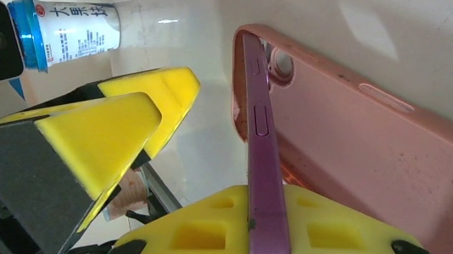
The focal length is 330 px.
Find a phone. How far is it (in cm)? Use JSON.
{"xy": [8, 59], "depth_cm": 17.7}
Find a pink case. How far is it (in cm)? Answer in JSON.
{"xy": [382, 156], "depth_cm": 12.9}
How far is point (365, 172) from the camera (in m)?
0.14
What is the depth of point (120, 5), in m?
0.42
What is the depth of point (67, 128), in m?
0.12
